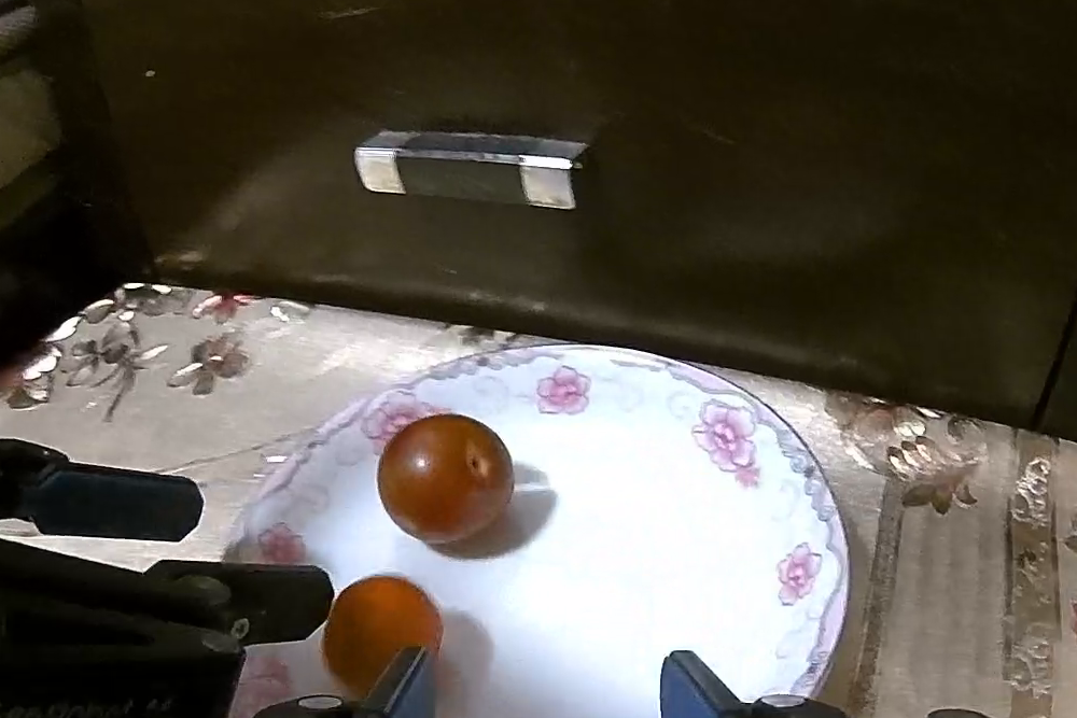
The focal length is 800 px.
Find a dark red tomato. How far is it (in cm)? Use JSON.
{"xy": [442, 465], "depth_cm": 23.3}
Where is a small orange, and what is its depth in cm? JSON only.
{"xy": [382, 616], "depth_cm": 20.8}
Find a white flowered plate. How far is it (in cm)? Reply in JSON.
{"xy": [669, 519], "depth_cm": 25.0}
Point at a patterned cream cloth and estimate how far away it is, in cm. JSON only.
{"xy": [1029, 577], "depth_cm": 22.4}
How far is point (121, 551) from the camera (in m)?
0.273
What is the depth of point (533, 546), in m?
0.252
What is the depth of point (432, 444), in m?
0.237
